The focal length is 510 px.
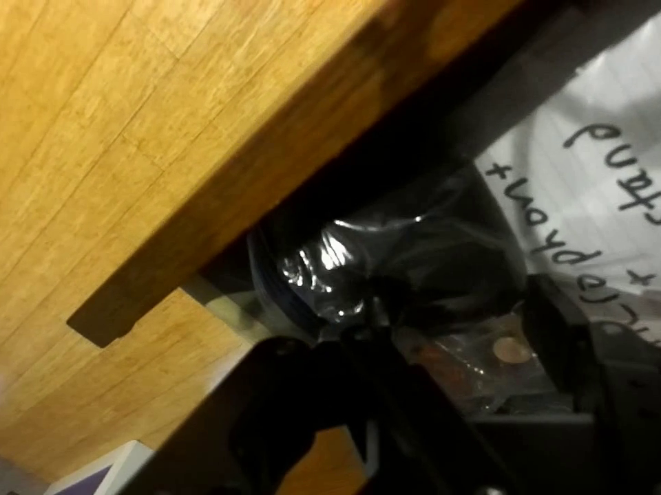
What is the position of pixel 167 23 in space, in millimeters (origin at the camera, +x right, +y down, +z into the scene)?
(-349, -483, 1121)

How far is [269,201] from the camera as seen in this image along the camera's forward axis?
0.13m

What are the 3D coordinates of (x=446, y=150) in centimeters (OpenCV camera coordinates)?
(3.4, -2.9, 14.6)

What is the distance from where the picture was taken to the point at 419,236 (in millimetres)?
155

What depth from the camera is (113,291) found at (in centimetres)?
16.3

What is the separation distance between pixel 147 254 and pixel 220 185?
37 millimetres

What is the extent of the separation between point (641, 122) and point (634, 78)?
0.037ft

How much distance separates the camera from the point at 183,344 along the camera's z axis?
1797mm

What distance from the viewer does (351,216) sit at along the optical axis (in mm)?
154

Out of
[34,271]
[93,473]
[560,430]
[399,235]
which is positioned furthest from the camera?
[93,473]

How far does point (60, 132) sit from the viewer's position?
4.494 feet

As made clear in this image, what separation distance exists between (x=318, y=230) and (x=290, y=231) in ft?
0.03

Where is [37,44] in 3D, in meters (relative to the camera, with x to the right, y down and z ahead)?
(-0.676, -0.472, 1.229)

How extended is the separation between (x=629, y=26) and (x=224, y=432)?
12.3 centimetres

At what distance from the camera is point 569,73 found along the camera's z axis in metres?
0.12

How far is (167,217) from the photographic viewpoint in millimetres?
139

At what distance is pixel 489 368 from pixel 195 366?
1798 mm

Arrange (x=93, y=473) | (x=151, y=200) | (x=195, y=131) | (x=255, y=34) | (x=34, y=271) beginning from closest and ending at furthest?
(x=255, y=34) → (x=195, y=131) → (x=151, y=200) → (x=34, y=271) → (x=93, y=473)

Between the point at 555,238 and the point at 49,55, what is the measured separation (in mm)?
1383

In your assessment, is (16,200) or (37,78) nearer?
(37,78)

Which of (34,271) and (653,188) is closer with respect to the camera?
(653,188)

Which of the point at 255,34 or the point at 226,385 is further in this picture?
the point at 255,34

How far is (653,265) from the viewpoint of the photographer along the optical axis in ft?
0.46
